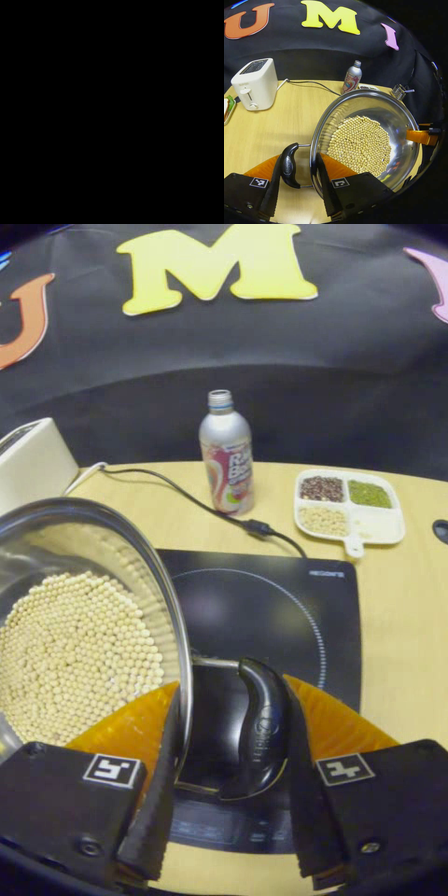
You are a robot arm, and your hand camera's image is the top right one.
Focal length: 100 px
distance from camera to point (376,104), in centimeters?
It's roughly 23.9 centimeters from the lens.
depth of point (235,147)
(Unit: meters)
About 0.177 meters.
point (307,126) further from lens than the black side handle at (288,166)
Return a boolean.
True
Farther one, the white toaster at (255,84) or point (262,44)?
The more distant is point (262,44).
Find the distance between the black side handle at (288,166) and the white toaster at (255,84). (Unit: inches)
Looks like 10.9 inches.
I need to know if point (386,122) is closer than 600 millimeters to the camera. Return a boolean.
True
